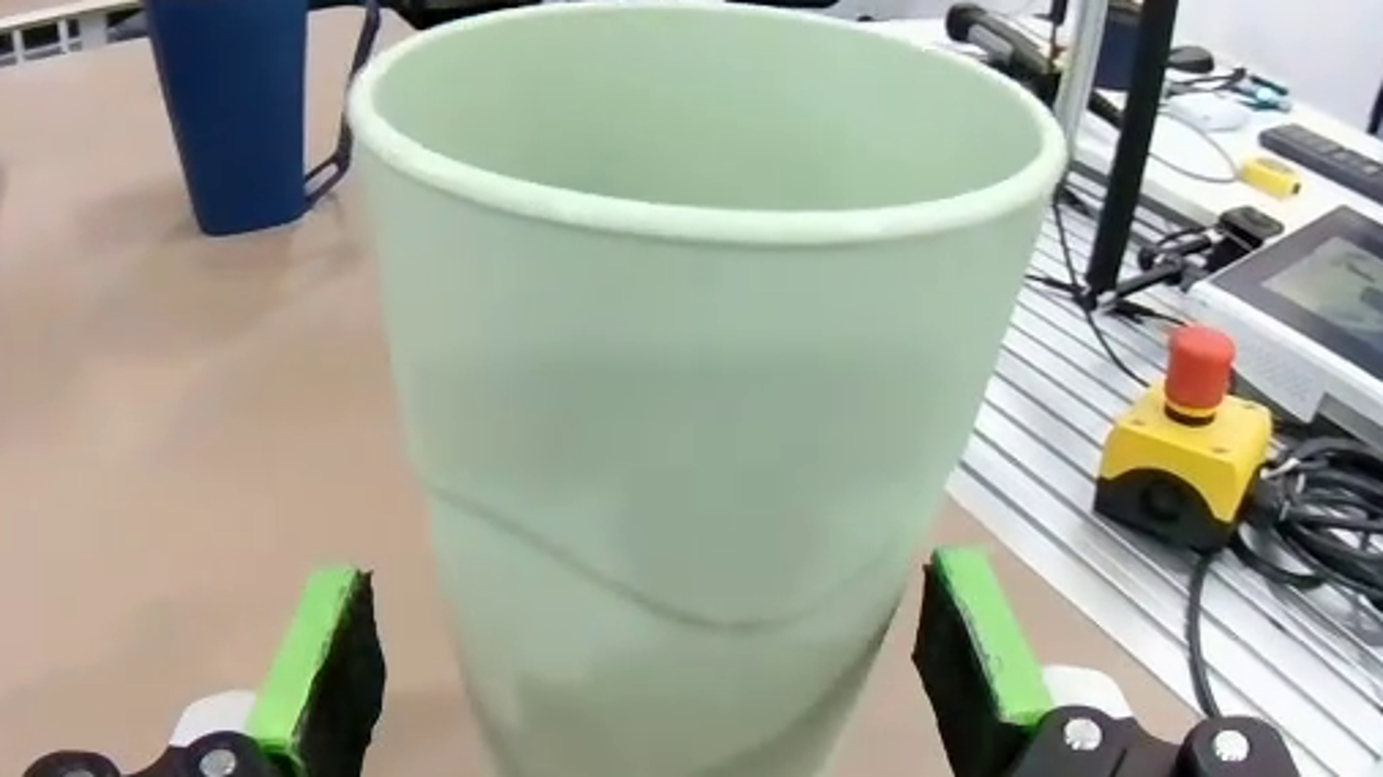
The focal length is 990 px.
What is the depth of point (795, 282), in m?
0.085
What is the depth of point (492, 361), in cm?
9.6
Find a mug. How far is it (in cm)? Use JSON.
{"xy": [244, 88], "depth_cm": 39.3}
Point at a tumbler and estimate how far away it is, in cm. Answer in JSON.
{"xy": [705, 459], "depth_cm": 9.5}
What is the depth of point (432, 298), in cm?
9.7
